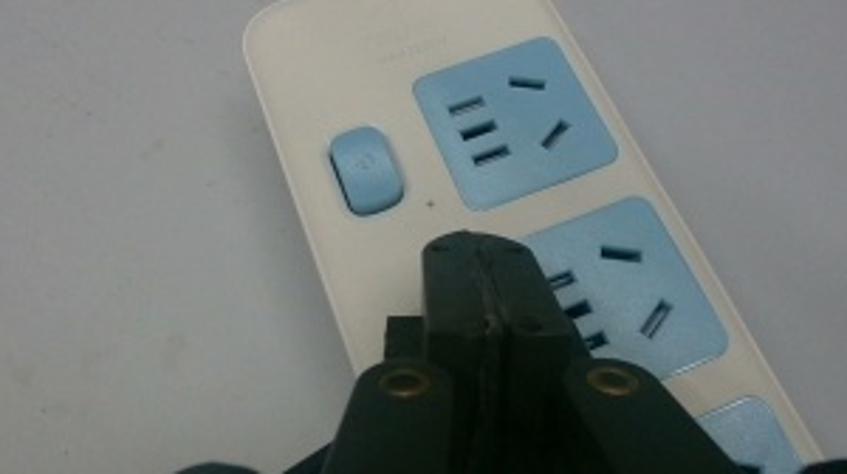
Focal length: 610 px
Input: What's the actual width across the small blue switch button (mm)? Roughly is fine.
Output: 11
